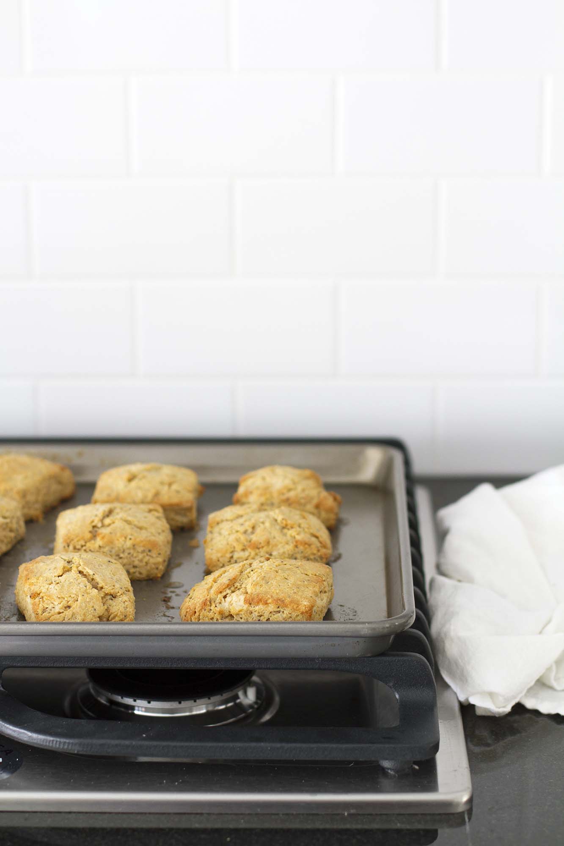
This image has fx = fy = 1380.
Q1. Compute the depth of the scone at (262, 591) in camera coordinates.
A1. I'd estimate 28.5 inches.

Q2. Roughly how long would you say the scone at (262, 591) is?
A2. It measures roughly 3.1 inches.

